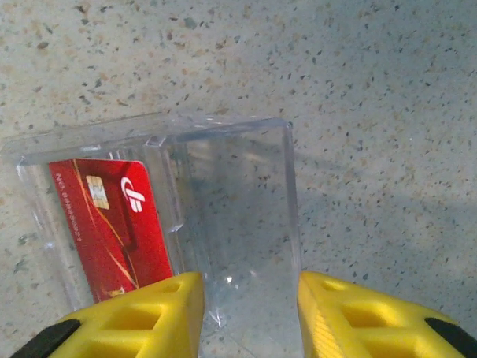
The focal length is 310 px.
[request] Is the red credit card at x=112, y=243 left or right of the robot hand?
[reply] Easy: left.
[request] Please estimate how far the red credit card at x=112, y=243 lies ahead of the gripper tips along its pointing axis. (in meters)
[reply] That'd be 0.011 meters.
